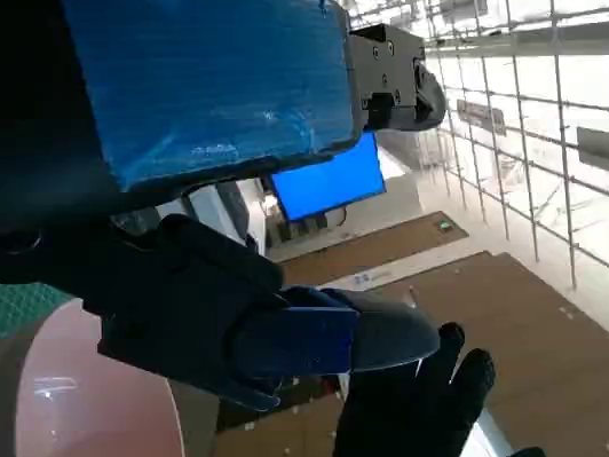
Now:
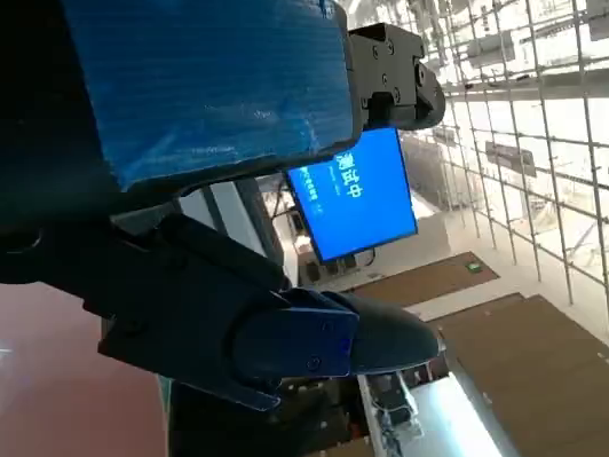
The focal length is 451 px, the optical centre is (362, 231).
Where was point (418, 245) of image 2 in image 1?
[389, 205]
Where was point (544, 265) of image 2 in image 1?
[512, 223]
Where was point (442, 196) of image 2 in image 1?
[413, 155]
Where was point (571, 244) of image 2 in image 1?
[539, 203]
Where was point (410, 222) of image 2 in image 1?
[378, 181]
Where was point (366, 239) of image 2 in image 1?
[335, 199]
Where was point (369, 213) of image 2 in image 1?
[336, 172]
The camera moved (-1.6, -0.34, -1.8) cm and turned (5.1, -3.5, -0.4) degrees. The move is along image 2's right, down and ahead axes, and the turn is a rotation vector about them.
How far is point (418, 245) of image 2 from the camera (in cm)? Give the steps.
Match in image 1: (389, 205)
Lens distortion: small
Corrected for the turn = (389, 205) rotated by (-5.1, 3.5, 0.4) degrees = (417, 245)
Shift in x = 417 - 418 = -1 px, too small to triangulate
Depth ≈ 490.2 cm
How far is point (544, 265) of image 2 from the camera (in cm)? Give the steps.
Match in image 1: (512, 223)
Lens distortion: small
Corrected for the turn = (512, 223) rotated by (-5.1, 3.5, 0.4) degrees = (544, 265)
Shift in x = 544 - 544 = 0 px, too small to triangulate
Depth ≈ 419.5 cm
